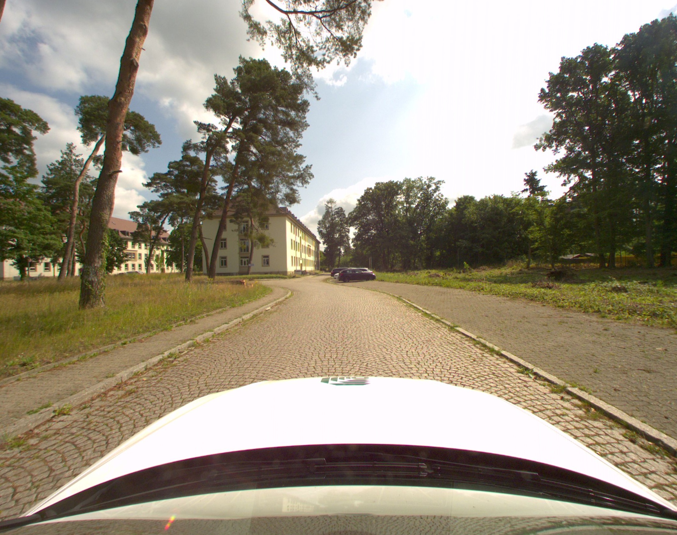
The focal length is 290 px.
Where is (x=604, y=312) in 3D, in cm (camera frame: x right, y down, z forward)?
(741, 125, 815)

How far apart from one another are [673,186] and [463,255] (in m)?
40.3

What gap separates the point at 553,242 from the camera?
140ft

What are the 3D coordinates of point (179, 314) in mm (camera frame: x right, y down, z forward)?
(-4796, 1407, 8907)

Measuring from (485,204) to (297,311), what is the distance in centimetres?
6325

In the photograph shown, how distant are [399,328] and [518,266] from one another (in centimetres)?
5540

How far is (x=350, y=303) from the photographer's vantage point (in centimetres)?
1273

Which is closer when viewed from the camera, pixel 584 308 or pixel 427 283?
pixel 584 308

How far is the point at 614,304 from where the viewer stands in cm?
866

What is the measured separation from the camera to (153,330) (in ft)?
23.7

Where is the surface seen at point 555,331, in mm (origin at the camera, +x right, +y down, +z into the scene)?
(4888, 1414, 6598)

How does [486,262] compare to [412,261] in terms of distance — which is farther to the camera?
[412,261]

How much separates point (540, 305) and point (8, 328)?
15.0 m

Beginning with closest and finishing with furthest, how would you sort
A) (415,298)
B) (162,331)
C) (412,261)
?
(162,331) → (415,298) → (412,261)

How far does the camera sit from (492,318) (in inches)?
327

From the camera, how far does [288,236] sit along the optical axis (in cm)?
5851

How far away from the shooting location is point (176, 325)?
26.5 ft

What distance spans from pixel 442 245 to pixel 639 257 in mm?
42647

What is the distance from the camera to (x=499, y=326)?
7.29m

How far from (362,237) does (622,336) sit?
7177 centimetres

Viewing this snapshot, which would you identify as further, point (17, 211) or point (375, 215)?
point (375, 215)

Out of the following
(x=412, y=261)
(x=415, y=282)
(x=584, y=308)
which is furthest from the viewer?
(x=412, y=261)

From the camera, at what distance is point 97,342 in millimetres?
5808
